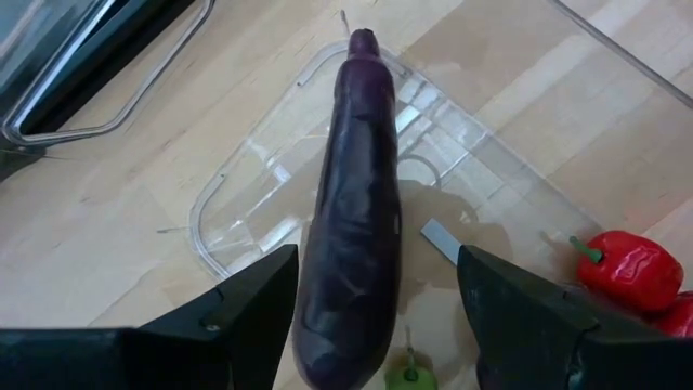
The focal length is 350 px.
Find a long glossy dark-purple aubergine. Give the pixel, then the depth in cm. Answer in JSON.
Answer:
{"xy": [352, 206], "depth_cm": 12.1}

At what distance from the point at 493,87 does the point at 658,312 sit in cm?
11.9

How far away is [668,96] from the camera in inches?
6.37

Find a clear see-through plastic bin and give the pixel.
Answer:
(233, 200)

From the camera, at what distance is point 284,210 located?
182 millimetres

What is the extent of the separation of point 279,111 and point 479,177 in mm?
106

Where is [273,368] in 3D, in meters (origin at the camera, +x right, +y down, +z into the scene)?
(-0.018, 0.041, 0.085)

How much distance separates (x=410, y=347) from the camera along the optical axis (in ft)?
0.568

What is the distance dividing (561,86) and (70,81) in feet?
0.829

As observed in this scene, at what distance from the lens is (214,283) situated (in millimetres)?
186

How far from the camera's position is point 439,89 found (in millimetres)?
174

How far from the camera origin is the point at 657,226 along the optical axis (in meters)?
0.161

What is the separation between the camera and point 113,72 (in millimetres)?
193

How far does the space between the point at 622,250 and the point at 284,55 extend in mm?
180

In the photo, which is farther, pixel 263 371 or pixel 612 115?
pixel 612 115

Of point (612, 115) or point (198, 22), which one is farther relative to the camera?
point (198, 22)

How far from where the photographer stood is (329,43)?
180mm

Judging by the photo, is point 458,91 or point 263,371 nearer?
point 263,371

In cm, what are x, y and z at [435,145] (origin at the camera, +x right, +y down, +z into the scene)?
(4.3, -2.6, 17.4)
